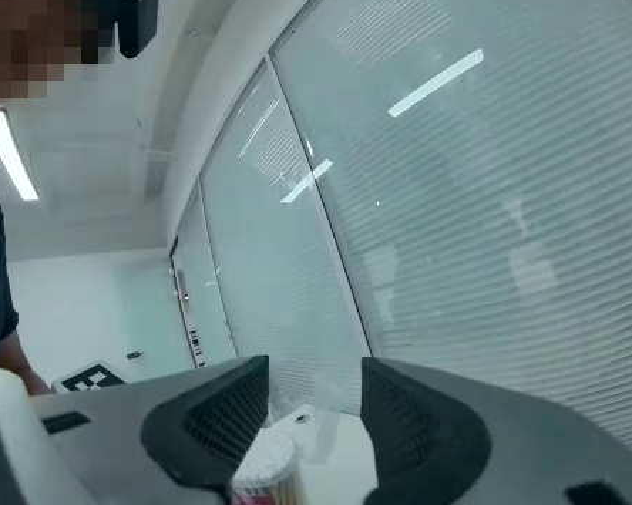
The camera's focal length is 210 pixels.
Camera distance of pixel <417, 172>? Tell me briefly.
Relative to the camera, pixel <417, 172> sits at a depth of 0.466 meters.

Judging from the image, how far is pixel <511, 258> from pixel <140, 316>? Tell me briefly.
Measured in 3D, the distance from pixel <511, 258> to pixel <140, 316> is 3.387 meters.

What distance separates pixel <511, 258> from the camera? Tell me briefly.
Measured from the camera, pixel <511, 258> is 0.345 meters away.

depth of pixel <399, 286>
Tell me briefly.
Pixel <399, 286> is at a depth of 0.531 meters.

